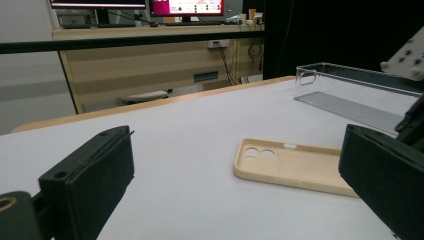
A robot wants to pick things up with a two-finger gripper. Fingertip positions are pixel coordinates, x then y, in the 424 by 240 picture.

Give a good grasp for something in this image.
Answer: [[284, 172], [284, 194]]

